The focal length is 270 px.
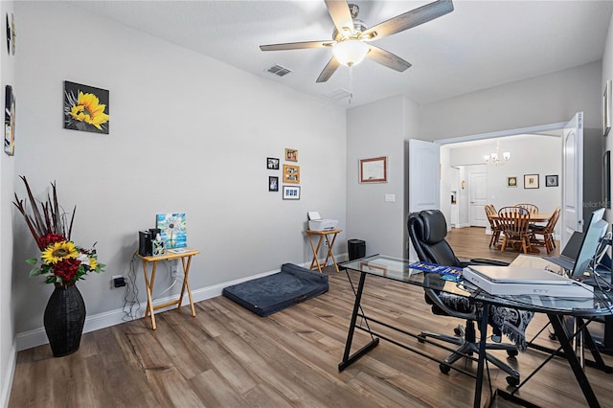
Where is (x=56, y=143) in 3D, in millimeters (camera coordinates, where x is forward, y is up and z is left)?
(2258, 508, 2092)

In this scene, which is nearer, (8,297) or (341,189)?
(8,297)

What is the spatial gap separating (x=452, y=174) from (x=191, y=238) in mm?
9410

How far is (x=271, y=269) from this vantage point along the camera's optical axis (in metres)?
3.88

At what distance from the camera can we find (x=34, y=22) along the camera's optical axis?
2162mm

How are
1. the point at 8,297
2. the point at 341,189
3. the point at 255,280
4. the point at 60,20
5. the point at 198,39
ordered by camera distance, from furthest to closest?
the point at 341,189, the point at 255,280, the point at 198,39, the point at 60,20, the point at 8,297

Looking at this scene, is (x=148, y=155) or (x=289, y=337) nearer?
(x=289, y=337)

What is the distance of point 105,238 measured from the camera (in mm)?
2494

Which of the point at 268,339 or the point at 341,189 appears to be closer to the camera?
the point at 268,339

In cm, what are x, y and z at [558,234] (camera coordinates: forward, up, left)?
(768, -86, -717)

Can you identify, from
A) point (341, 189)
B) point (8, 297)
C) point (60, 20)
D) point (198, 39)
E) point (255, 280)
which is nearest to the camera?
point (8, 297)

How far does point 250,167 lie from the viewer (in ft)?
11.8

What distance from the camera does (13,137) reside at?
74.0 inches

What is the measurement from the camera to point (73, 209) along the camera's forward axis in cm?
233

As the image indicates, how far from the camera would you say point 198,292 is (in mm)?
3090

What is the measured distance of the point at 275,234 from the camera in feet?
12.9

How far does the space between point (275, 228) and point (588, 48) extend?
4199mm

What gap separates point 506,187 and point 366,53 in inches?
342

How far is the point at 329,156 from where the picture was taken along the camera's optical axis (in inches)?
186

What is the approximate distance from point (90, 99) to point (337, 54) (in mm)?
2204

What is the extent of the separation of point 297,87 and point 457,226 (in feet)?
28.2

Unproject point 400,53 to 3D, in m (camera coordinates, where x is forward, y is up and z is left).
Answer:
(3.04, 1.70, -1.06)

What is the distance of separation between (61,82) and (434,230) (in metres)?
3.36
